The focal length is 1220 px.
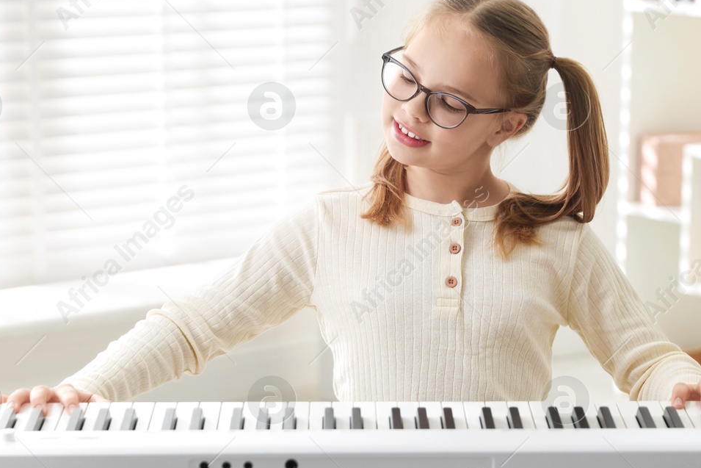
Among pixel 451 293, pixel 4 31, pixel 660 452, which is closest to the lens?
pixel 660 452

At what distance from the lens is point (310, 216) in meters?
1.51

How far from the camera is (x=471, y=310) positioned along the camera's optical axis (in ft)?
4.71

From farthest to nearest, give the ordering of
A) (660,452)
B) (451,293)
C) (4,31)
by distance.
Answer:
(4,31), (451,293), (660,452)

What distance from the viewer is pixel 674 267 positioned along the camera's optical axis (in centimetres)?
359

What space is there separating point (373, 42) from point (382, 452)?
252cm

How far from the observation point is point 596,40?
3.81 meters

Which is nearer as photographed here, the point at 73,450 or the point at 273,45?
the point at 73,450

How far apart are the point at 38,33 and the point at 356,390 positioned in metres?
1.99

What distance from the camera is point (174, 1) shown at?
3.32m

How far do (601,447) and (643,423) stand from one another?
0.09m

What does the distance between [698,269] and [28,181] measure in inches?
70.3

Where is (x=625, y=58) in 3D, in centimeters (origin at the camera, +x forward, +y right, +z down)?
(335, 76, -49)

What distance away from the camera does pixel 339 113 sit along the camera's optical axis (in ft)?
11.7

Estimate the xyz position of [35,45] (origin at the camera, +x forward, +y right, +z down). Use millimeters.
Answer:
(3128, -789, -472)

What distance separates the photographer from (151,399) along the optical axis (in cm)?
318

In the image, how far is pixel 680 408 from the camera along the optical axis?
117cm

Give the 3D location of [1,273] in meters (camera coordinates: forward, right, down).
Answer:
(3.17, -0.89, 0.10)

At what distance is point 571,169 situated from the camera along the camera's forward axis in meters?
1.52

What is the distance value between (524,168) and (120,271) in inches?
49.0

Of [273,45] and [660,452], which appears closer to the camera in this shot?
[660,452]

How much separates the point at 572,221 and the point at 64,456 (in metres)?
0.72
